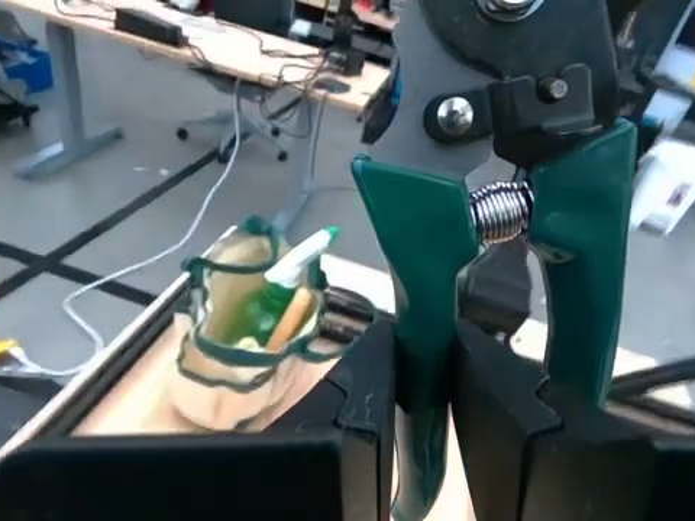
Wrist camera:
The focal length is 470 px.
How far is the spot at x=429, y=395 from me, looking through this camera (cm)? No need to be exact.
around 10 centimetres
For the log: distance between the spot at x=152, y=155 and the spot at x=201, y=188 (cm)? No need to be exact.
around 44 centimetres
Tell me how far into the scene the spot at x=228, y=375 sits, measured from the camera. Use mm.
around 407 millimetres
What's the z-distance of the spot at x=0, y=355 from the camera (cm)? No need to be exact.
around 146 centimetres
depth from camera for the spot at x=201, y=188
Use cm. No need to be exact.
around 257 centimetres
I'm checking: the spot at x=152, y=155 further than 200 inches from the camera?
nope
